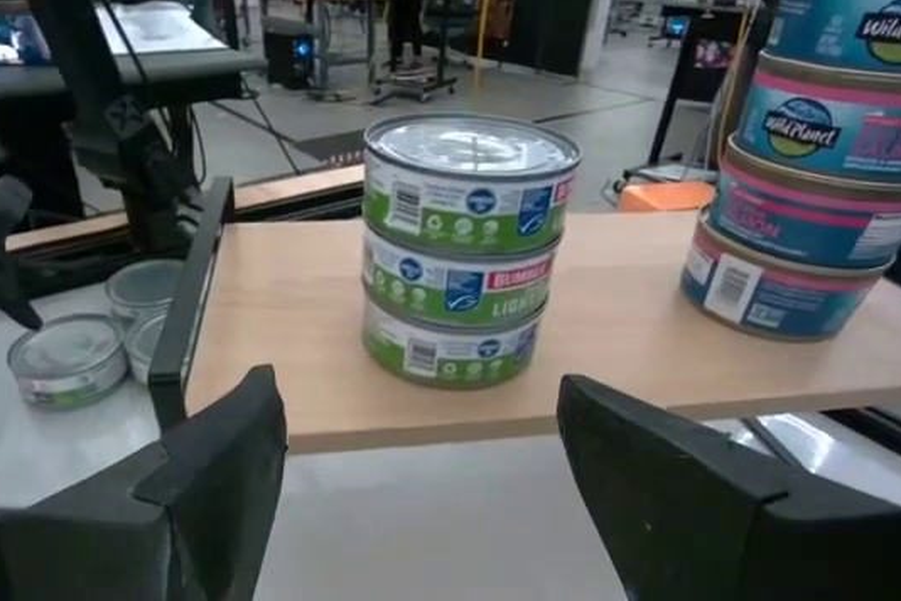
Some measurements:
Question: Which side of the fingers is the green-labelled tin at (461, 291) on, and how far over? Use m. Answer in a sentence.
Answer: The left/right gap between the gripper fingers and the green-labelled tin at (461, 291) measures 0.022 m to the right.

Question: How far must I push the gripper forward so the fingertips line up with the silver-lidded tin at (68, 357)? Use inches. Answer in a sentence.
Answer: Along where the gripper points, the separation between its tips and the silver-lidded tin at (68, 357) is 11.5 in.

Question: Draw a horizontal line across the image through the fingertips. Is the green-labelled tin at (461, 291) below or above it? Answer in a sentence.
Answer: The green-labelled tin at (461, 291) appears above the fingertips in the image.

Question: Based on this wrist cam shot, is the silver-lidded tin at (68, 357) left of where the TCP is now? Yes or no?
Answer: Yes

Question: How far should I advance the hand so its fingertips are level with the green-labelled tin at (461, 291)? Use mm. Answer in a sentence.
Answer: Projected onto the approach axis, the distance from the fingertips to the green-labelled tin at (461, 291) comes to 102 mm.

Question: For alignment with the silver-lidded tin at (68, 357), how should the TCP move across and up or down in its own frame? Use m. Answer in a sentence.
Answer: To center the silver-lidded tin at (68, 357) on the tool axis, the gripper moves 0.257 m to the left and 0.139 m down.

